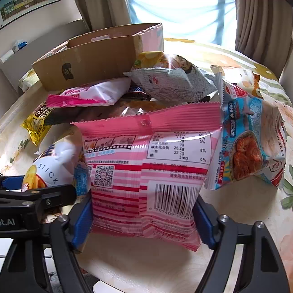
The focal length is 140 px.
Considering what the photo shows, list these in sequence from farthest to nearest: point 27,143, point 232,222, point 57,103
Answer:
point 27,143 → point 57,103 → point 232,222

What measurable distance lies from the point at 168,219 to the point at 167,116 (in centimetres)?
6.8

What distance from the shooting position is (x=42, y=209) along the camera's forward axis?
0.231ft

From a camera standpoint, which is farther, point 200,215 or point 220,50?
point 220,50

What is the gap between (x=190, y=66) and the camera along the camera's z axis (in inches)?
5.88

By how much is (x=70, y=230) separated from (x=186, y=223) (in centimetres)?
7.3

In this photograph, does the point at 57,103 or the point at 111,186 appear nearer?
the point at 111,186

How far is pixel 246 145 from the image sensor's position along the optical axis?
95mm

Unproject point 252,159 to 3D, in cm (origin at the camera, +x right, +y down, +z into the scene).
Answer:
(9.2, 1.0, 9.3)

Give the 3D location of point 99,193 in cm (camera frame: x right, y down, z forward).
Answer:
(-3.2, 3.1, 8.6)

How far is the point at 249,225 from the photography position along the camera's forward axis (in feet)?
0.198

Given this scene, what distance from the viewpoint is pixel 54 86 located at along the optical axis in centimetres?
28.7

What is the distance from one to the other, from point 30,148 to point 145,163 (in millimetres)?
251

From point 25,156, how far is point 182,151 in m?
0.275

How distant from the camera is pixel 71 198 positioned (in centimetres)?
10.7

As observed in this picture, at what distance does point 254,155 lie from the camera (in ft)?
0.304

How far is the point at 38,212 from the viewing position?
62 mm
